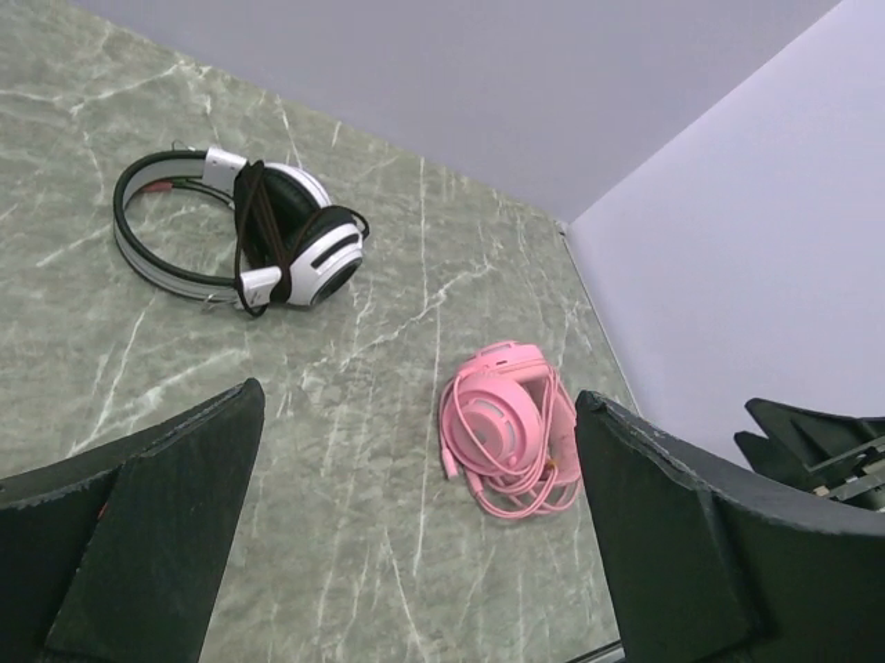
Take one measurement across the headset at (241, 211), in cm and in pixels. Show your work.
Physical size ≈ 13.0 cm
Edge pixels: (217, 301), (255, 162)
Size in pixels = √((255 - 217)² + (301 - 162)²) = 144 px
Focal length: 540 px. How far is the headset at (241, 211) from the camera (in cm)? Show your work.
Depth = focal length × physical size / size in pixels = 540 × 13.0 / 144 = 48.8 cm
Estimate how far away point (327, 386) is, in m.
0.517
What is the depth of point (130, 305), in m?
0.435
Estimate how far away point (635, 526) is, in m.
0.099
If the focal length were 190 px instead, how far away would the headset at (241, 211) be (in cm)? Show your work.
Depth = focal length × physical size / size in pixels = 190 × 13.0 / 144 = 17.2 cm
